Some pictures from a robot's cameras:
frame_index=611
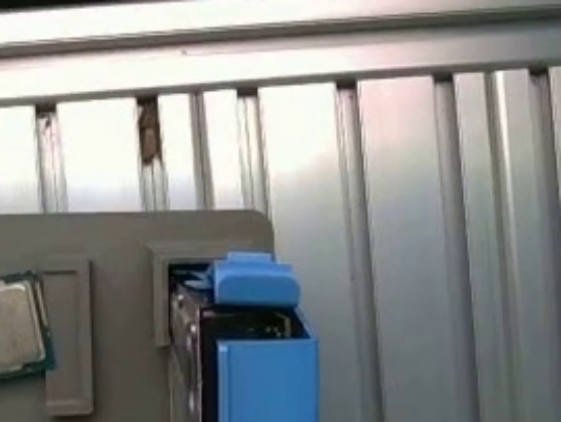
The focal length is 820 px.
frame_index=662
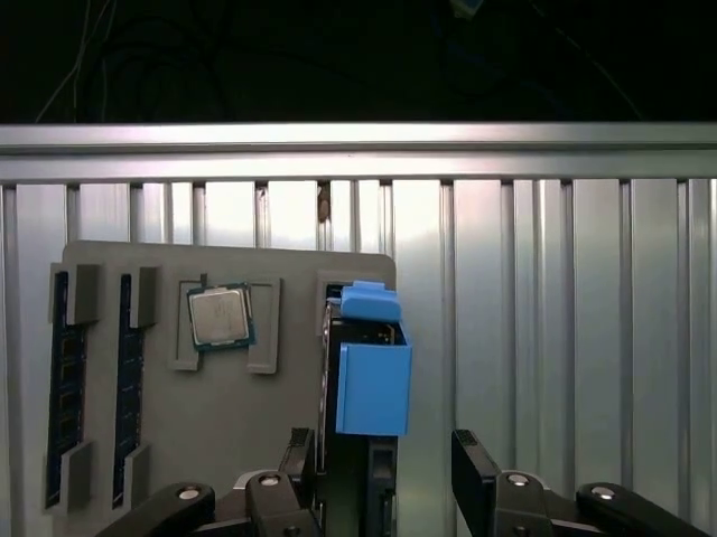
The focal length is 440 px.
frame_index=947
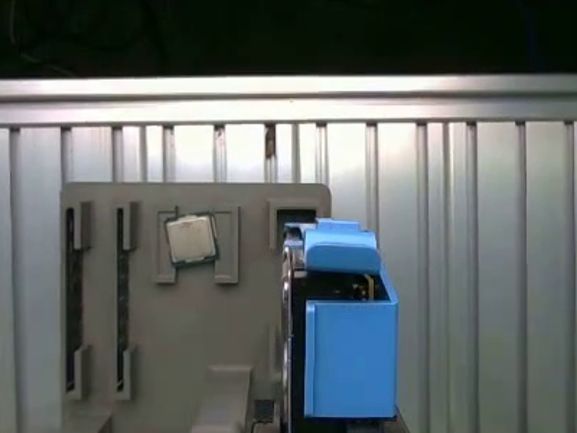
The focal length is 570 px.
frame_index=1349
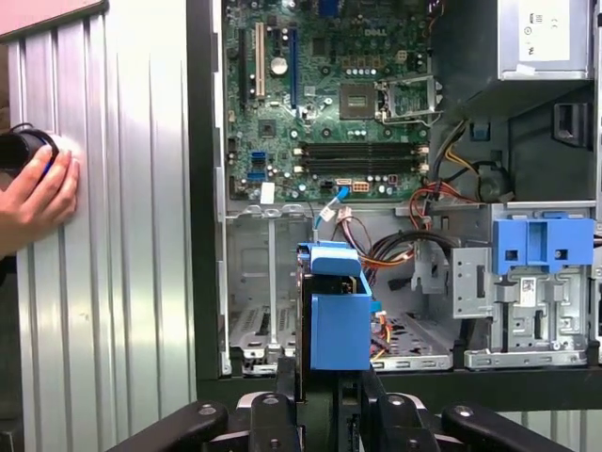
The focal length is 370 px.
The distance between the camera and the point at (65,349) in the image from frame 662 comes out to 25.3 cm.
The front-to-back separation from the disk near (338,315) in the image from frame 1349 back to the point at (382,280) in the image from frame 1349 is 35.3 cm.
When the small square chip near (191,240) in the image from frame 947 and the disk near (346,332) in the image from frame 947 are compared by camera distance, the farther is the small square chip.
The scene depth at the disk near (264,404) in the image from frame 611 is 16.3 cm.
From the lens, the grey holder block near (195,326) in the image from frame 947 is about 44.2 cm away.
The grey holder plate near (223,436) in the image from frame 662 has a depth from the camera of 27.6 cm.
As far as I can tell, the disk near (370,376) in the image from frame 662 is 12.7 cm from the camera.
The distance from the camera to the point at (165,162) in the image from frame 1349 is 46.7 cm.
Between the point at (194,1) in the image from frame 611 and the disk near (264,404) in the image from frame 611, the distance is 20.7 cm.
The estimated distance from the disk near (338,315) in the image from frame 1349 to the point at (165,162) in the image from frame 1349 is 40.6 cm.
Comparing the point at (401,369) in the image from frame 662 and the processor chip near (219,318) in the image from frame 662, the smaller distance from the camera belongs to the point at (401,369) in the image from frame 662.
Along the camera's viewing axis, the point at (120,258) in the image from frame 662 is 27.1 cm out.
